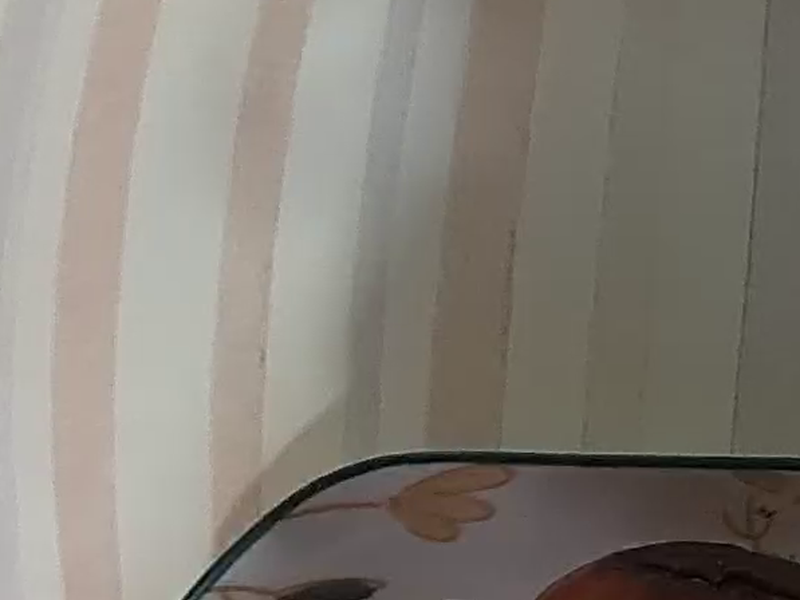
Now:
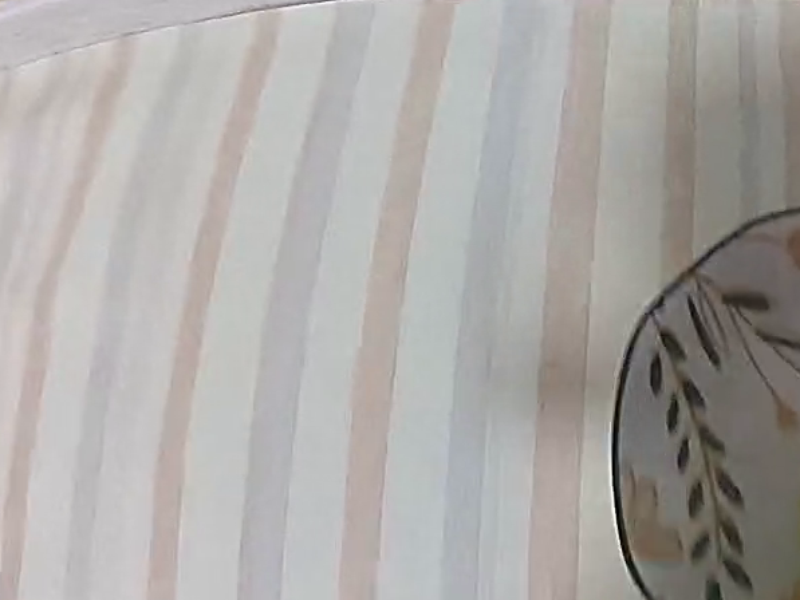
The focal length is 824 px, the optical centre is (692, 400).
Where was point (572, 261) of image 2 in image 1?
[86, 448]
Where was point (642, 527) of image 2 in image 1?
out of view
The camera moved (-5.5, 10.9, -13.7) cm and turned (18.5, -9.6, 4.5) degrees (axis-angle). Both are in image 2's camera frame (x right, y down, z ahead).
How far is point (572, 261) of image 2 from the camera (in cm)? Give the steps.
Match in image 1: (86, 448)
Lens distortion: too large to triangulate
Depth ≈ 27.5 cm
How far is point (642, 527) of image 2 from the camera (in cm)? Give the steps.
Match in image 1: out of view, so can't triangulate
Depth ≈ 23.0 cm
